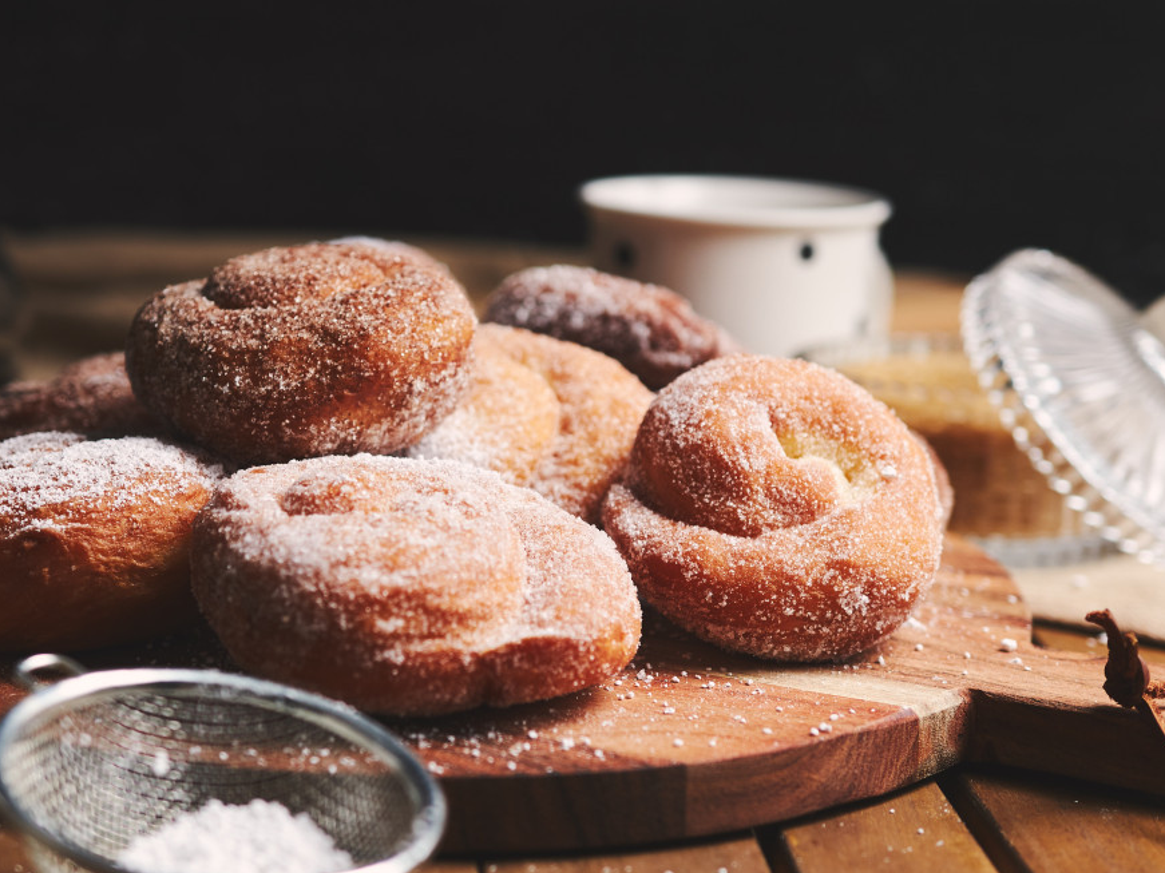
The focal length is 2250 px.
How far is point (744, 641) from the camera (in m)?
0.500
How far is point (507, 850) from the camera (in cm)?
45.3
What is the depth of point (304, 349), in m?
0.511
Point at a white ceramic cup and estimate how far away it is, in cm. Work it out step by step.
Position in the image: (751, 254)
Endpoints: (583, 203), (887, 289)
Span in the image = √((887 − 583)² + (289 − 203)²) = 316 px
True span ≈ 9.8 cm
Depth = focal length × true span / span in the image = 2250 × 9.8 / 316 = 69.8 cm
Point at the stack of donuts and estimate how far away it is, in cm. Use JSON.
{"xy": [423, 485], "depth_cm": 48.7}
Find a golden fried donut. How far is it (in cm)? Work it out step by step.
Position in the image: (409, 587)
Endpoints: (190, 552), (640, 620)
Span in the image = √((640 − 190)² + (620 − 552)²) = 455 px
True span ≈ 9.4 cm
Depth = focal length × true span / span in the image = 2250 × 9.4 / 455 = 46.5 cm
